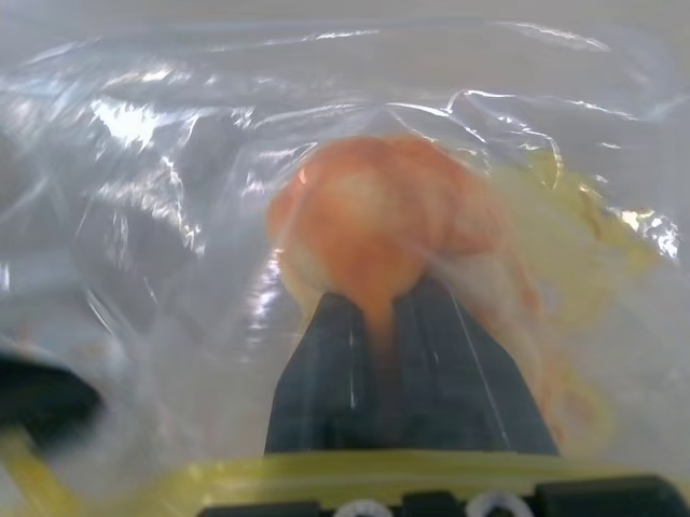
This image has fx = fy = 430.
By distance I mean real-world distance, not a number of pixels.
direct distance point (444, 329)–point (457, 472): 2 cm
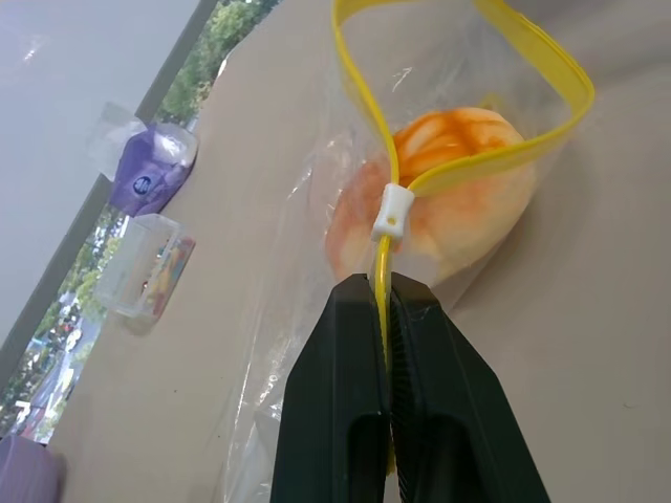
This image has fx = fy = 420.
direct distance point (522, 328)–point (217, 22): 99 cm
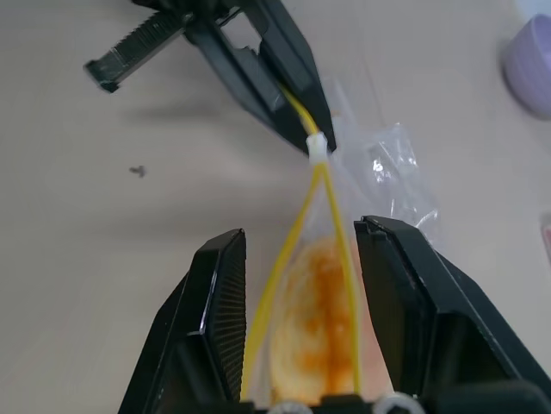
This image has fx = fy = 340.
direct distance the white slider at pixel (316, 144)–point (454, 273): 9 cm
